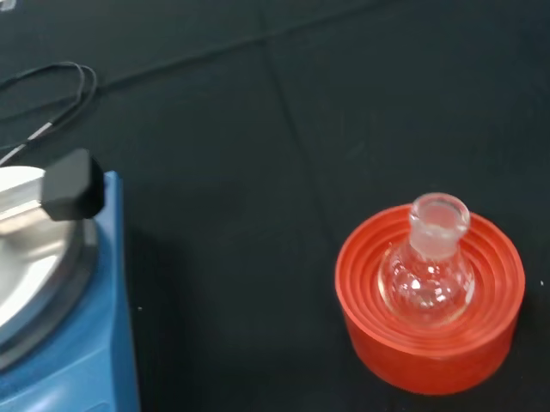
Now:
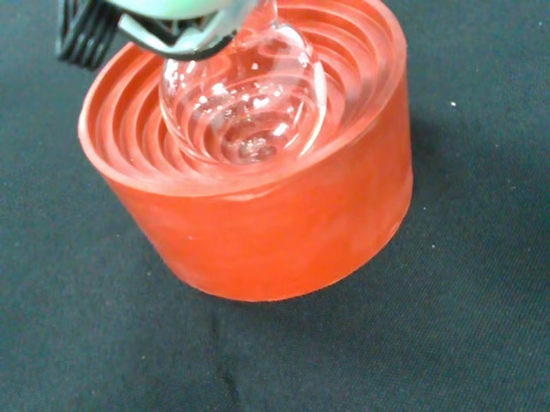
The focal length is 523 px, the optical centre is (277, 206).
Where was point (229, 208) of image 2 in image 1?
[428, 361]
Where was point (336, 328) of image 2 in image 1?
out of view
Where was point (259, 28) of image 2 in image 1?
[446, 259]
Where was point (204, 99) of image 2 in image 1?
[406, 286]
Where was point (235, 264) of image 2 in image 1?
[416, 379]
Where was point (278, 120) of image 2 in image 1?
[447, 304]
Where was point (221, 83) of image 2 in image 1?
[417, 281]
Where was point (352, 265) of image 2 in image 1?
[476, 384]
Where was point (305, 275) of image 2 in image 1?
[451, 388]
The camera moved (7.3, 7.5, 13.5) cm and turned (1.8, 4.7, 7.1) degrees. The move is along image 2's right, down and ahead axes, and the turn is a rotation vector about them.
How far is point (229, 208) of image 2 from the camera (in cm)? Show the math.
In image 1: (428, 361)
Lens distortion: small
Corrected for the turn = (428, 361) rotated by (-1.8, -4.7, -7.1) degrees = (402, 358)
Parallax in x = 402 - 229 = 173 px
Pixels from centre = 402 - 277 = 125 px
Depth = (focal length * move right - pixels from centre * move ahead) / parallax = (523 * 7.3 - 125 * 13.5) / 173 = (3817.9 - 1687.5) / 173 = 2130.4 / 173 = 12.3 cm
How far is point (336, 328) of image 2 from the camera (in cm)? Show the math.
In image 1: out of view, so can't triangulate
Depth by eye ~ 14.7 cm
